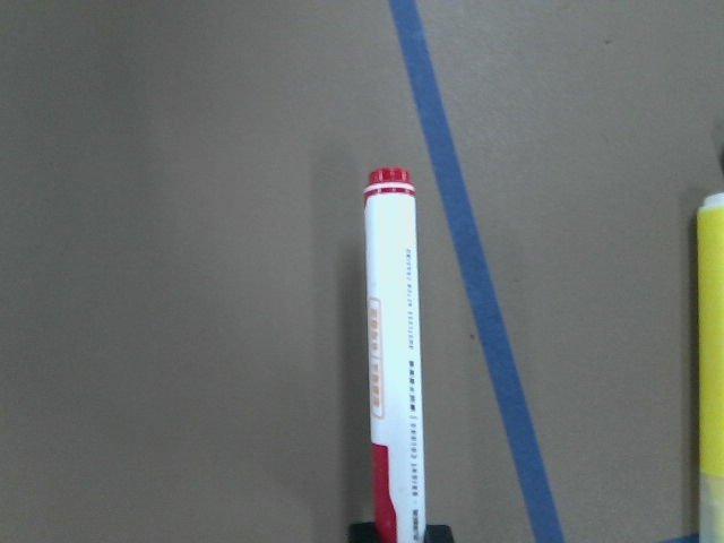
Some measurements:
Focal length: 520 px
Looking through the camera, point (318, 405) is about 0.183 meters away.
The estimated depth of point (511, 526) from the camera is 0.180 meters.
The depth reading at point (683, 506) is 0.181 meters.
